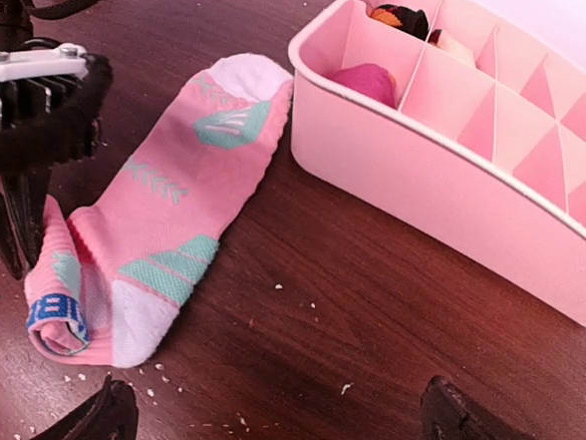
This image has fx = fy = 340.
1. If the two vertical halves of the frame changed places, would the sock at (113,278) be found to the right of the centre line?
yes
2. Pulling the sock at (113,278) toward the side edge of the photo it's closest to: right or left?
left
